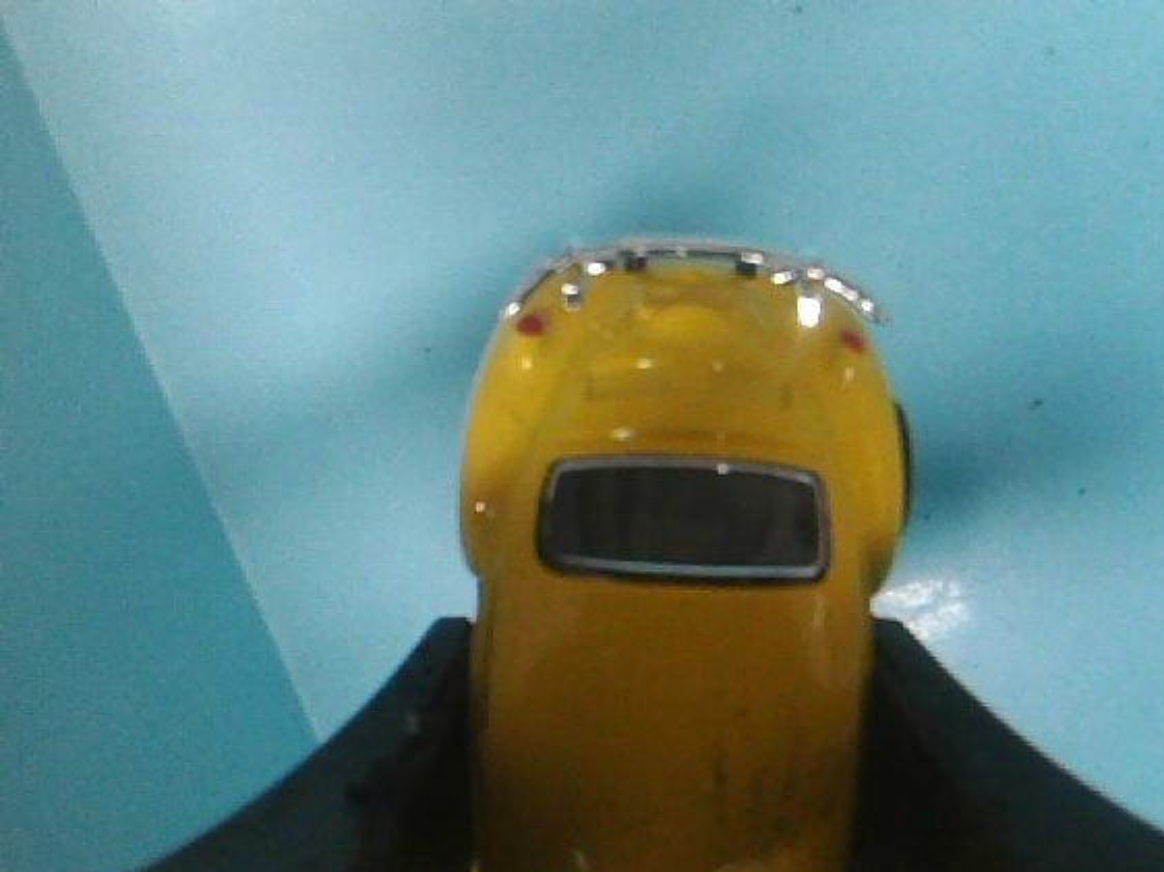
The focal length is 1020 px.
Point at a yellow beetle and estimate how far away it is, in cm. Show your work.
Pixel: (684, 477)
Edges: (480, 615), (869, 619)
Size in pixels = √((869 − 480)² + (619 − 615)²) = 389 px
Physical size ≈ 3.5 cm
Distance from the camera = focal length × physical size ÷ size in pixels = 1020 × 3.5 ÷ 389 = 9.2 cm
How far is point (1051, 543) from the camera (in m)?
0.205
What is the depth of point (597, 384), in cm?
9.4
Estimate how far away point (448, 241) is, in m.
0.210
